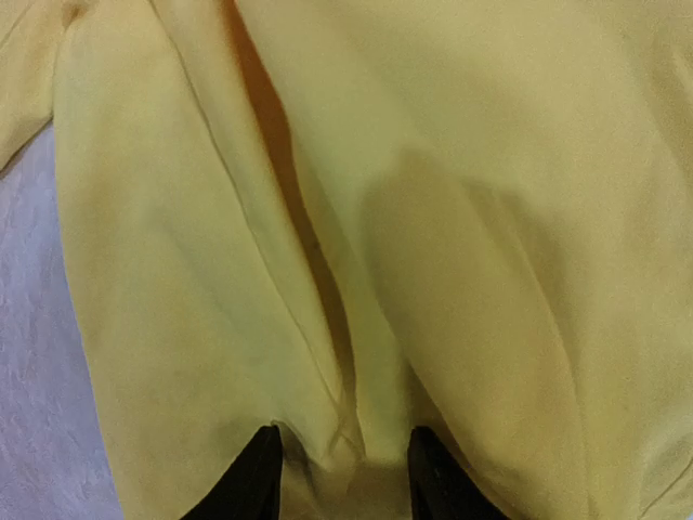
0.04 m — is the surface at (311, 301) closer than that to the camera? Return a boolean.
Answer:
false
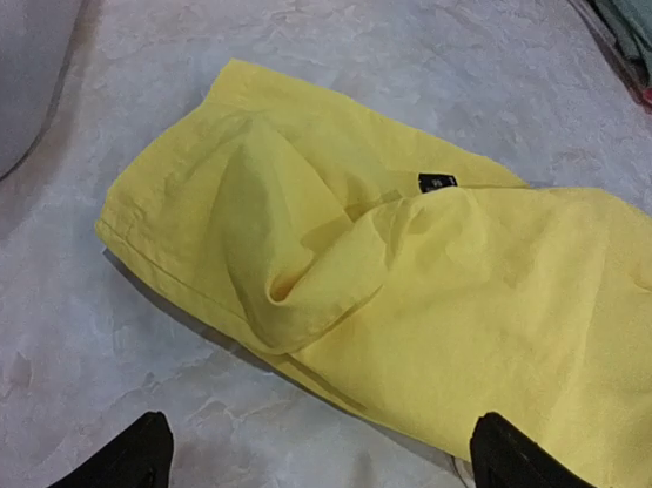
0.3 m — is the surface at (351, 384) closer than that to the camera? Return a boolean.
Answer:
true
